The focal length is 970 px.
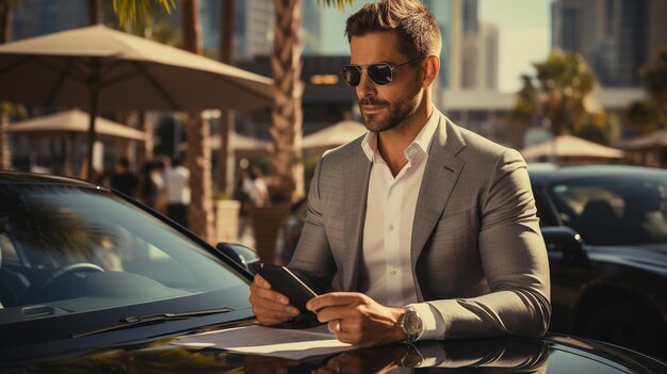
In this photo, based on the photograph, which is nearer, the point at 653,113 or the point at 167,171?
the point at 167,171

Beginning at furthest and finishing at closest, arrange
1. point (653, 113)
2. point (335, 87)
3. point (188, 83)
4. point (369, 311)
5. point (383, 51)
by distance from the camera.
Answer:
point (335, 87) → point (653, 113) → point (188, 83) → point (383, 51) → point (369, 311)

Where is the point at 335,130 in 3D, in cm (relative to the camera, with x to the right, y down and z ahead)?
(4, -135, 2311)

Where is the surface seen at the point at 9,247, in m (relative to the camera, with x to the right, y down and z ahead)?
(-1.09, 0.20, 3.25)

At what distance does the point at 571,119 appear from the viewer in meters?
47.6

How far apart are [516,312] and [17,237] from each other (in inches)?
66.9

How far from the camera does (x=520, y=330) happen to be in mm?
2564

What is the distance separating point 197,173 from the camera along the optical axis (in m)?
16.0

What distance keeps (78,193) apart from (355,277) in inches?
45.0

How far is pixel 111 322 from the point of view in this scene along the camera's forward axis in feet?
8.75

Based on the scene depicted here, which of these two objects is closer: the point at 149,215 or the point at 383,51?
the point at 383,51

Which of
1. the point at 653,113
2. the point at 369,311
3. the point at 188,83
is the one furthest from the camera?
the point at 653,113

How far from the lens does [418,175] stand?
2.94 m

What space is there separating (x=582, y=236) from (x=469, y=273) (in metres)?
3.32

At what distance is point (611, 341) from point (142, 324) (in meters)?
3.41

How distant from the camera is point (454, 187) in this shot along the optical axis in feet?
9.23

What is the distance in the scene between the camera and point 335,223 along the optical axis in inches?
116

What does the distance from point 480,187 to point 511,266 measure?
0.28 m

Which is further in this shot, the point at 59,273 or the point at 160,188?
the point at 160,188

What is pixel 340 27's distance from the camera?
10.0ft

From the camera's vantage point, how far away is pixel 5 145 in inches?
1150

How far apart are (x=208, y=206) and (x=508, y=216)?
533 inches

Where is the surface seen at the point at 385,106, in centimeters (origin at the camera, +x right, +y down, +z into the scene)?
(15, -24, 284)
